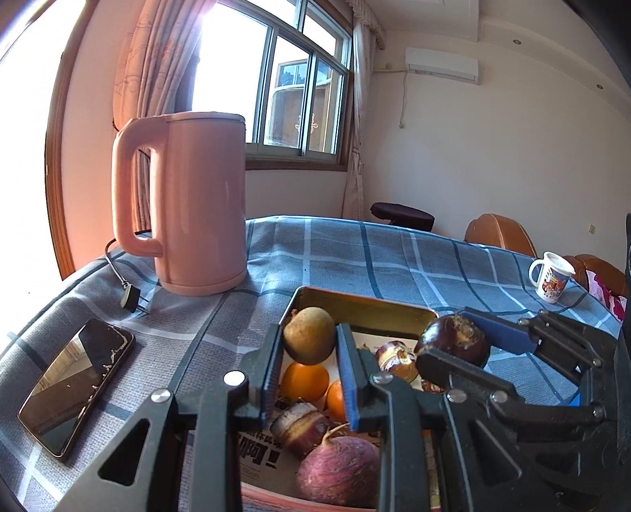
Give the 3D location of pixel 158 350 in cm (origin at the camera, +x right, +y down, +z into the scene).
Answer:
(-14.8, 8.7, 18.5)

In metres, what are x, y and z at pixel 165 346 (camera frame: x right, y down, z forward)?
(-0.143, 0.085, 0.192)

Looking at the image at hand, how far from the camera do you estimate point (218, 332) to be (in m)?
0.222

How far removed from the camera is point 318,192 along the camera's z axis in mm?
2016

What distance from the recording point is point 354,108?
2048 millimetres

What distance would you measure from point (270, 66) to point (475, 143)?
199.5cm

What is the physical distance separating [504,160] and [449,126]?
660mm

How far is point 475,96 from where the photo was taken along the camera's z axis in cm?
171.1

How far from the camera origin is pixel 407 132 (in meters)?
2.208

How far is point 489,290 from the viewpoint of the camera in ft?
1.303

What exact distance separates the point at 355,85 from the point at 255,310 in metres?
2.410

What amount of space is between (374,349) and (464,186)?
248.8cm

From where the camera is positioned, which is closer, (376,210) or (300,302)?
(300,302)

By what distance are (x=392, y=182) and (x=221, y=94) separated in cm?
192.7

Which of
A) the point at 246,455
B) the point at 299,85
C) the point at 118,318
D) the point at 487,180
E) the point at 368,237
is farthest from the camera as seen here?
the point at 487,180

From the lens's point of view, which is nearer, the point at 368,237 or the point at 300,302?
the point at 300,302

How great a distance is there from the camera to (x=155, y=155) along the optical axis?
0.723 ft

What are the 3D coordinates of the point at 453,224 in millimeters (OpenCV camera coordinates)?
(1432, -346, 2254)

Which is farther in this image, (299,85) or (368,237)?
(299,85)

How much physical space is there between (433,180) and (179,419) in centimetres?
264.3

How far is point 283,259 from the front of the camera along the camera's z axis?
1.274ft

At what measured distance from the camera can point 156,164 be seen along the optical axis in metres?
0.224

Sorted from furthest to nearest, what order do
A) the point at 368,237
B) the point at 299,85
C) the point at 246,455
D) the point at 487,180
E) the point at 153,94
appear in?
1. the point at 487,180
2. the point at 299,85
3. the point at 153,94
4. the point at 368,237
5. the point at 246,455
